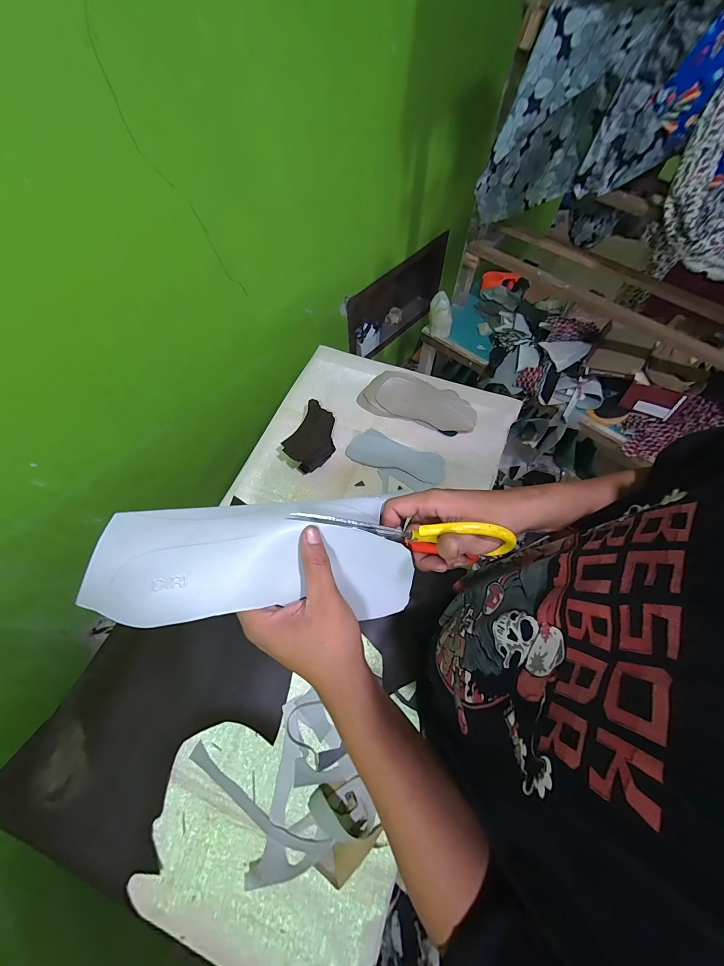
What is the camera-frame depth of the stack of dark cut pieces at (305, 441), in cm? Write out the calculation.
Edge pixels: (332, 414), (297, 469)
Actual size parallel to the image plane: about 16.6 cm
Apparent size = sqrt((332 - 297)^2 + (469 - 414)^2) = 65 px
Focal length: about 340 px
Distance = focal length * actual size / apparent size = 340 * 16.6 / 65 = 86.8 cm
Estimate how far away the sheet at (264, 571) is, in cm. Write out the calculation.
Edge pixels: (82, 577), (413, 566)
Actual size parallel to the image plane: about 29.1 cm
Apparent size = sqrt((413 - 82)^2 + (577 - 566)^2) = 331 px
Distance = focal length * actual size / apparent size = 340 * 29.1 / 331 = 29.9 cm
